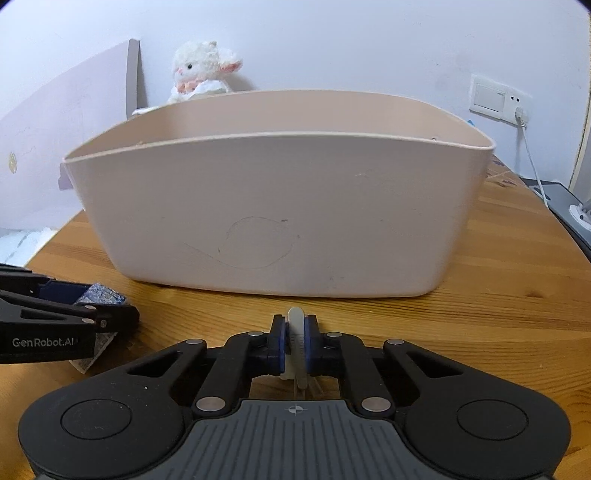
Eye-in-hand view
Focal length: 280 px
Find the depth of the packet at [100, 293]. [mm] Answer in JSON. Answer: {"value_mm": 162}
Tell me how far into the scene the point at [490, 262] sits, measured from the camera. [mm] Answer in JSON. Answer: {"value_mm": 221}
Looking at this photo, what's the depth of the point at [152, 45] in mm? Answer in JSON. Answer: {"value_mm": 506}
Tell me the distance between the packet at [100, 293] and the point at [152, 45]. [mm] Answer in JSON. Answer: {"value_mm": 663}
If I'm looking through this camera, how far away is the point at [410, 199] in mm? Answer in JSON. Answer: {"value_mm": 128}
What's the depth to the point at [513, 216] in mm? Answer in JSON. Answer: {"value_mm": 291}
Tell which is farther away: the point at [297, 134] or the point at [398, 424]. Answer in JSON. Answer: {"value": "point at [297, 134]"}
